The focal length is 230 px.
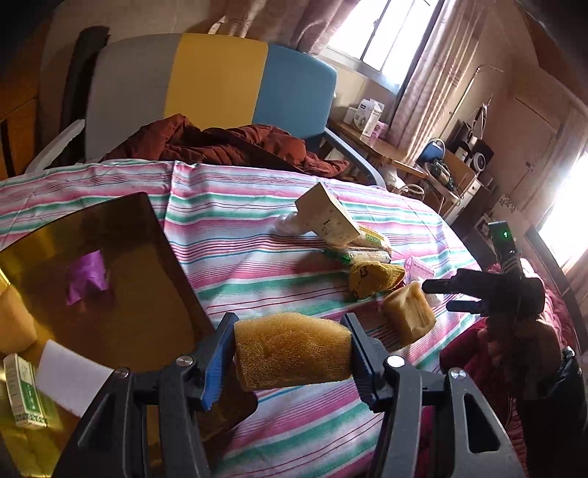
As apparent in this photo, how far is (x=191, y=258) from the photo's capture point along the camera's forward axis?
0.899 feet

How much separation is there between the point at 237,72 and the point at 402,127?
121.0cm

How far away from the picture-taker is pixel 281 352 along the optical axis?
92mm

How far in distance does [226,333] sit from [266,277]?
0.191m

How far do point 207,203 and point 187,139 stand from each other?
0.313m

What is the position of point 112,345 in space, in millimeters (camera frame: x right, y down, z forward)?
(-176, 88, 161)

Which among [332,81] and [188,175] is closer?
[188,175]

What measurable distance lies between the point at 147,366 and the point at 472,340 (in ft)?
1.397

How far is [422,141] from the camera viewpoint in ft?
4.459

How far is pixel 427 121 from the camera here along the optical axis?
46.82 inches

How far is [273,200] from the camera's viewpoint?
1.350 ft

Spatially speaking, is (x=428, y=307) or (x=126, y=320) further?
(x=428, y=307)

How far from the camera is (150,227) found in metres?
0.247

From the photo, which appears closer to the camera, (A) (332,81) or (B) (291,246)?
(B) (291,246)

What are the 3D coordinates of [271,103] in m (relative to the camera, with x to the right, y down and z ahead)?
(-0.075, -0.666, 0.818)

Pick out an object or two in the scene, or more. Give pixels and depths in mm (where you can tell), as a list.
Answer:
- small green-printed box (24, 390)
- striped table (235, 235): 317 mm
- yellow sponge (292, 355): 91 mm
- chair (217, 81): 672 mm
- rust-red jacket (228, 143): 526 mm
- amber translucent bin (96, 279): 174 mm

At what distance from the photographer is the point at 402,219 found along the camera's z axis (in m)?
0.573

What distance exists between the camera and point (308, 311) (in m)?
0.271
